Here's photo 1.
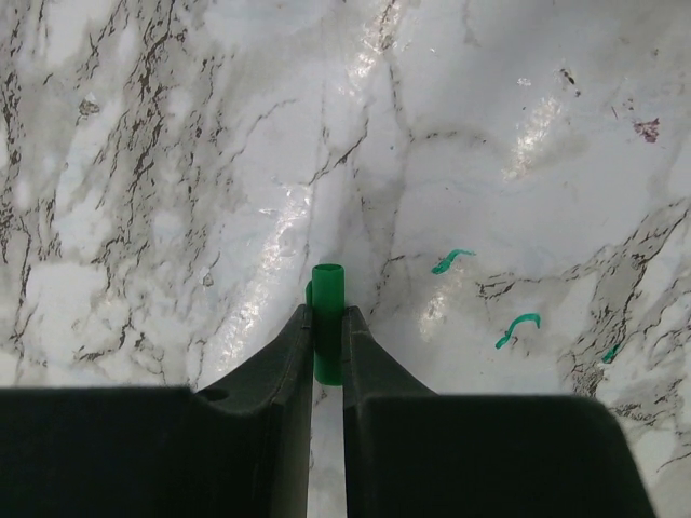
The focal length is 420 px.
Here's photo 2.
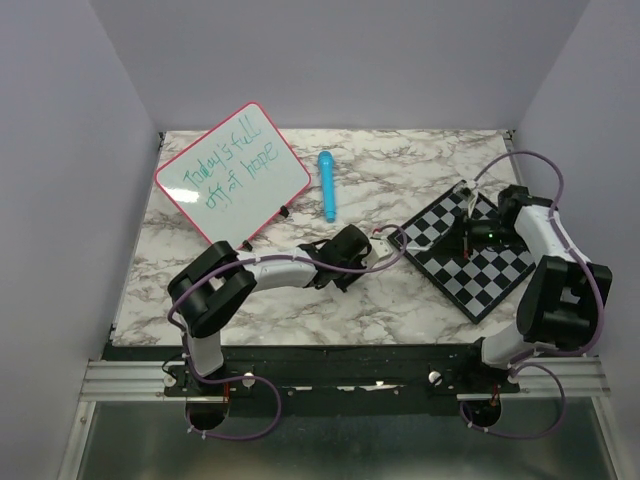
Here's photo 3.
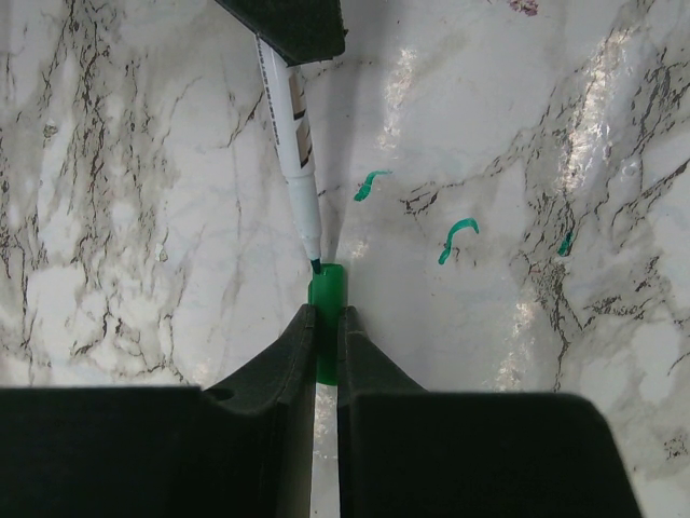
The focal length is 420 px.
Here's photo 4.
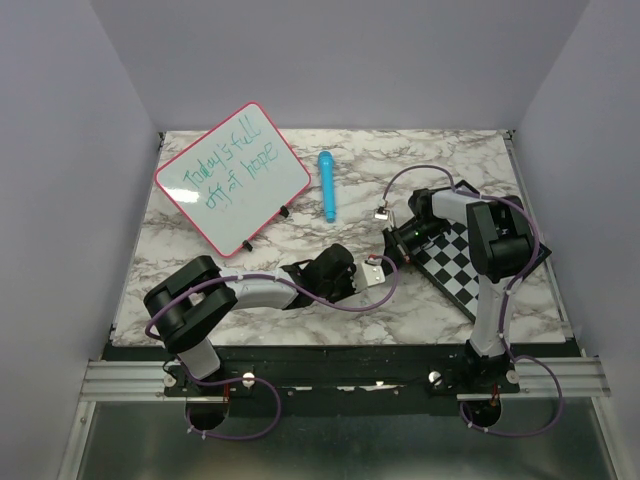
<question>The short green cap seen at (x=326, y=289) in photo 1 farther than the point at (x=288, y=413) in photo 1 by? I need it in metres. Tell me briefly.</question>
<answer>0.069m behind.</answer>
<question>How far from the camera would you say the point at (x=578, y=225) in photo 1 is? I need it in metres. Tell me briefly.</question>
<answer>Roughly 0.142m from the viewpoint.</answer>
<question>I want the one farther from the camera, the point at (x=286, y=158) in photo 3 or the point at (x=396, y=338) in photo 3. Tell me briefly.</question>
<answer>I'd go with the point at (x=396, y=338) in photo 3.</answer>
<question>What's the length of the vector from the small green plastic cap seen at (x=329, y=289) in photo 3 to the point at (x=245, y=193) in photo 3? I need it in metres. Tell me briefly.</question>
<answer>I get 0.049m.</answer>
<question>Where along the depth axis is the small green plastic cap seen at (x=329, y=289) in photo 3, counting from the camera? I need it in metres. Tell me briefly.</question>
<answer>0.144m from the camera.</answer>
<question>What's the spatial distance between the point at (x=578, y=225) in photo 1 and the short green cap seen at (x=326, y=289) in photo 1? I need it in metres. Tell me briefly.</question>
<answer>My estimate is 0.088m.</answer>
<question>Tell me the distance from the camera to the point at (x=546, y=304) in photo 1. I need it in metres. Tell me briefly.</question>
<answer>Roughly 0.148m from the viewpoint.</answer>
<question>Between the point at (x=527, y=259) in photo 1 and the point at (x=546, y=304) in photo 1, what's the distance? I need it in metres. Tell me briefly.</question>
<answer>Roughly 0.018m.</answer>
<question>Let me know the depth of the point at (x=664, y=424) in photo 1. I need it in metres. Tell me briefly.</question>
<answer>0.156m.</answer>
